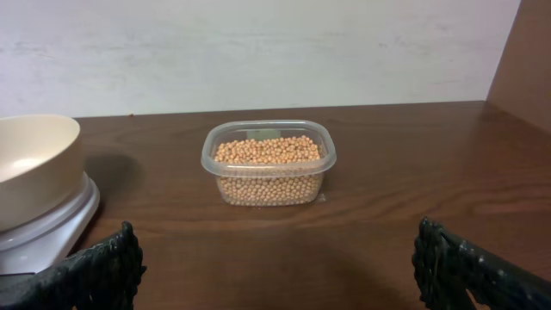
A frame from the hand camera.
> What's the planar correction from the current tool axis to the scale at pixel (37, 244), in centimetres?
The alignment correction needed for the scale at pixel (37, 244) in the tool frame is 23.6 centimetres left and 12.6 centimetres down.
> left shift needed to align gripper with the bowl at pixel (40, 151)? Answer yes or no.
yes
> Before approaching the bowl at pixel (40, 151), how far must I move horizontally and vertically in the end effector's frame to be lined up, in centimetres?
In the gripper's own frame, pointing the fingers straight at the bowl at pixel (40, 151) calls for a shift of 29.7 centimetres left and 7.3 centimetres down.
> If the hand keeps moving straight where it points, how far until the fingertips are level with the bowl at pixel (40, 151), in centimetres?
24.7 centimetres or so.
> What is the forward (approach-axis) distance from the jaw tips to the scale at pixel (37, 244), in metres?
Around 0.140 metres to go.
